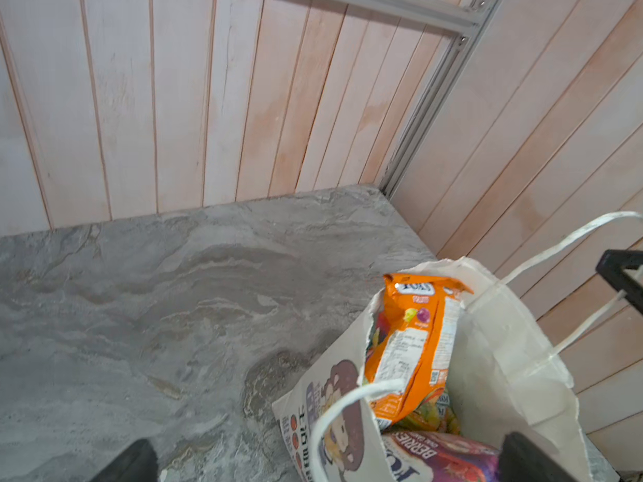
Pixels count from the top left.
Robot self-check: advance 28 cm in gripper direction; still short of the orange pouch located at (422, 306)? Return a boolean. False
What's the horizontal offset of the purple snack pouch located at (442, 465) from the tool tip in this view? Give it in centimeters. Right: 8.2 cm.
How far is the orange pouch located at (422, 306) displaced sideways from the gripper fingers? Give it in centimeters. Right: 8.0 cm.
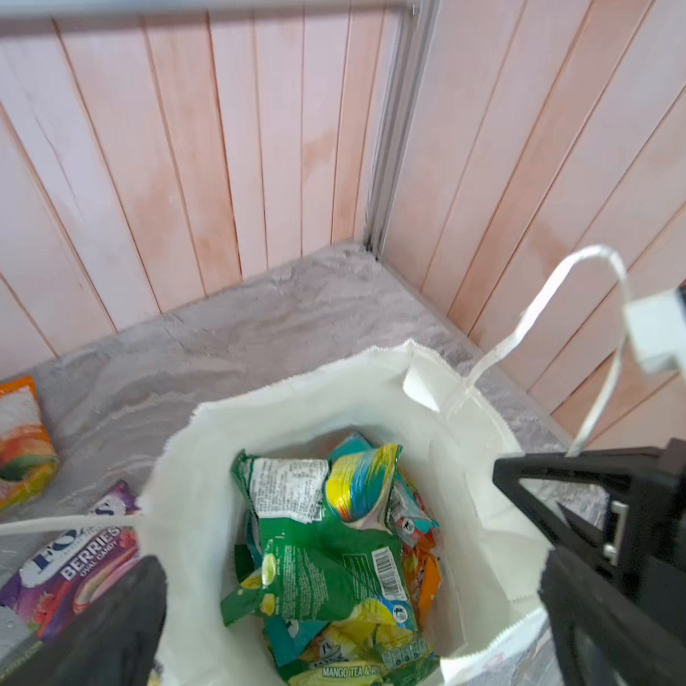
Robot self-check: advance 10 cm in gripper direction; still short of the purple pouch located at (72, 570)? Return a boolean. True
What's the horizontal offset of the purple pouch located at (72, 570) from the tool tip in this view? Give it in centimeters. Left: 26.0 cm.
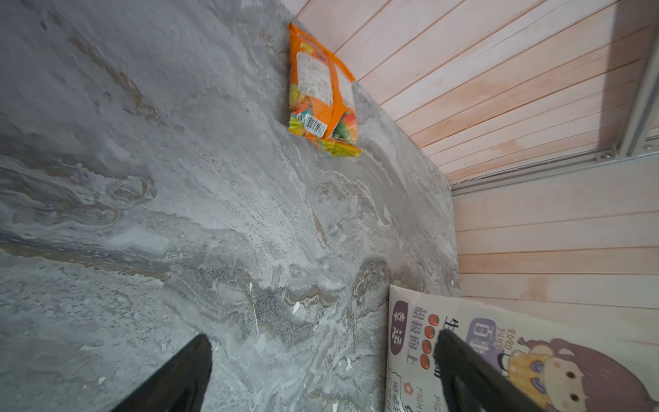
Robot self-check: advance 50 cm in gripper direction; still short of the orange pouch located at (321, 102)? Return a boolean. False
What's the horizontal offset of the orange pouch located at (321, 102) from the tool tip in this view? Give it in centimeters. Left: 0.3 cm.
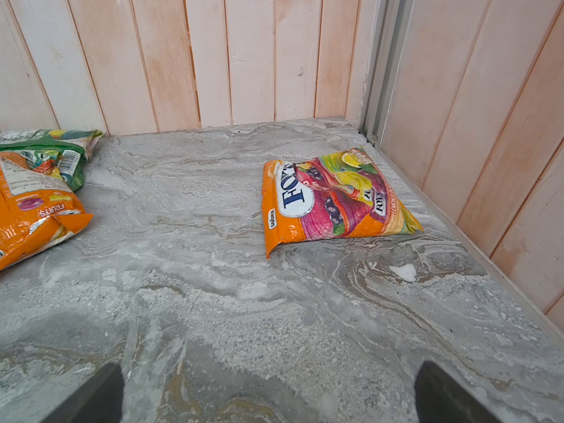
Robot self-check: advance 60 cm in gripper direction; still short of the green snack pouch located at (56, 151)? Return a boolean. False
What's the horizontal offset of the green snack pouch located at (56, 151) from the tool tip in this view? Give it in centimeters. Left: 24.8 cm.
